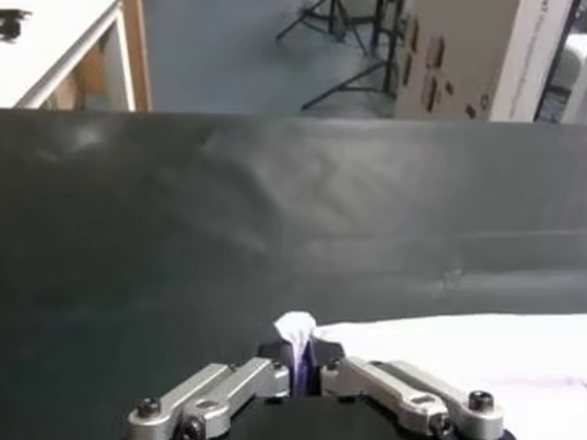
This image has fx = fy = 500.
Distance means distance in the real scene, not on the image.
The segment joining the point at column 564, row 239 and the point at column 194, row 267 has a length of 22.2 cm.
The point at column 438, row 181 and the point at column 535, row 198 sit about 6.4 cm from each other.
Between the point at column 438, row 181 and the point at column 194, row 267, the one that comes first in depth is the point at column 194, row 267.
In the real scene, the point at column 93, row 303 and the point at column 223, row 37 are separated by 310.3 cm, point to point.
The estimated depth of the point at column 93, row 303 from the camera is 24.6 cm.
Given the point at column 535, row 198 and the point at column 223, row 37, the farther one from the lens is the point at column 223, row 37.
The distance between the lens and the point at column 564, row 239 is 30.7 cm.
